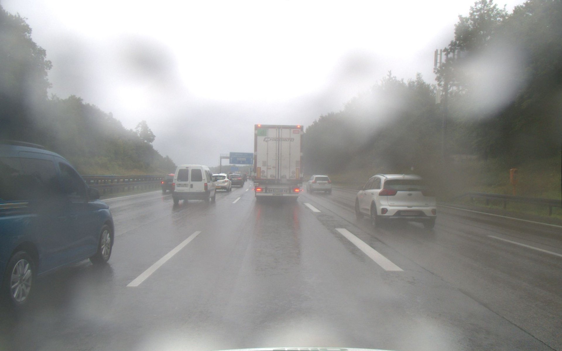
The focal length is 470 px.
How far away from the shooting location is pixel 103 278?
7.55 metres

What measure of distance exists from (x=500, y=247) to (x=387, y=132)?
198ft

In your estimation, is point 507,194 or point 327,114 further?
point 507,194

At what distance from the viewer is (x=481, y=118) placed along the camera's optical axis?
35.4m

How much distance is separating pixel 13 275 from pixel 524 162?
3690 cm

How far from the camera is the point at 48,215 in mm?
5793

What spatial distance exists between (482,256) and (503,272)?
137 cm

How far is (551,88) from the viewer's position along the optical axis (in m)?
27.7

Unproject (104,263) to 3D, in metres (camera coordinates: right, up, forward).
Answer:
(-2.93, -1.40, 7.62)

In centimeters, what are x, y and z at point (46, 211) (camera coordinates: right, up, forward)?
(-286, -44, 564)

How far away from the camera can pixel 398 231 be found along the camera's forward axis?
12524mm

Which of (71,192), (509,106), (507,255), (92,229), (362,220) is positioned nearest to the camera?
(71,192)

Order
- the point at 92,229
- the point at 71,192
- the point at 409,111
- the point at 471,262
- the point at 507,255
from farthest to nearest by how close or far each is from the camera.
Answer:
the point at 409,111
the point at 507,255
the point at 471,262
the point at 92,229
the point at 71,192

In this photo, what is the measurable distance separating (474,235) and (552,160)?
23542 mm

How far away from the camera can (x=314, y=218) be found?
2483cm

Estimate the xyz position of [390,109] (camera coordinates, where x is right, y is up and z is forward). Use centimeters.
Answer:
(1616, 926, 7255)

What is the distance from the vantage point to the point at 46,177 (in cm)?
596

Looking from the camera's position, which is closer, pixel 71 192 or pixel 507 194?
pixel 71 192

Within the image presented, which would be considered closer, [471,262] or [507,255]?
[471,262]

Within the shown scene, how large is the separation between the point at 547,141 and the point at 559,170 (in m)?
17.6

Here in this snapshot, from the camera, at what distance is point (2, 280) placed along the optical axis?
4679 mm

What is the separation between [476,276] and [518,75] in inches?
1187

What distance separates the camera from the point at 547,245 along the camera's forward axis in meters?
10.7
